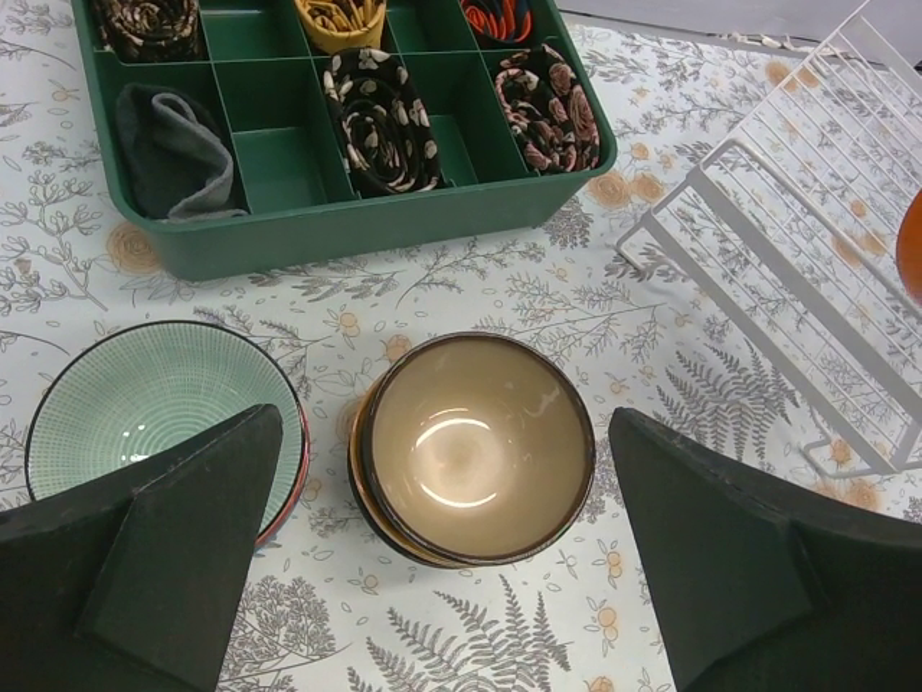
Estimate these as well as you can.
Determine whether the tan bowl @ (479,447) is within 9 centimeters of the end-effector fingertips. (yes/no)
no
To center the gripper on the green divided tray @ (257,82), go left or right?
left
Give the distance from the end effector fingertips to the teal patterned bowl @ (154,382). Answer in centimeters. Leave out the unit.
19.1
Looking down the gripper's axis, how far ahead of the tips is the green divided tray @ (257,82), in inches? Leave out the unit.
10.9
